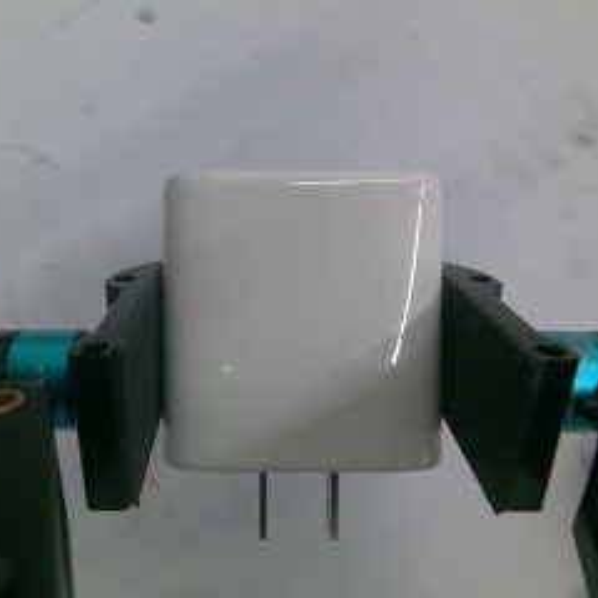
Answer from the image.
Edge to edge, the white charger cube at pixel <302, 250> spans 4.8cm.
